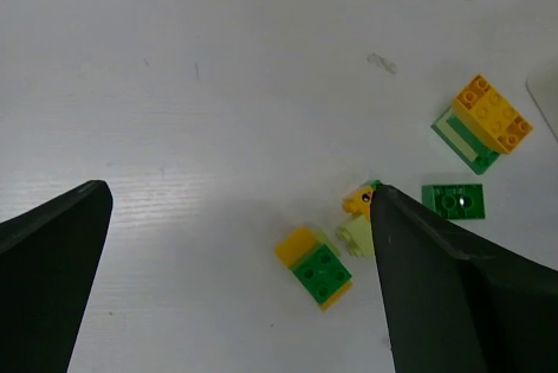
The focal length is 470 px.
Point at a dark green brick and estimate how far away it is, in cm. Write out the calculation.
Location: (318, 270)
Endpoints: (306, 254), (335, 290)
Size in pixels = √((335 - 306)² + (290 - 254)²) = 46 px
Actual size ≈ 3.3 cm
Distance from the camera = focal length · actual size / size in pixels = 470 · 3.3 / 46 = 33.7 cm
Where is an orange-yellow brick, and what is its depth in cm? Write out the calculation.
Location: (481, 108)
Endpoints: (463, 89), (518, 145)
Size in pixels = √((518 - 463)² + (145 - 89)²) = 78 px
Actual size ≈ 6.2 cm
Distance from the camera = focal length · actual size / size in pixels = 470 · 6.2 / 78 = 37.4 cm
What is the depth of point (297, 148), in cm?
42.1
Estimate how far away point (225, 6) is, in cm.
43.5
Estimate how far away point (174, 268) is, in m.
0.395
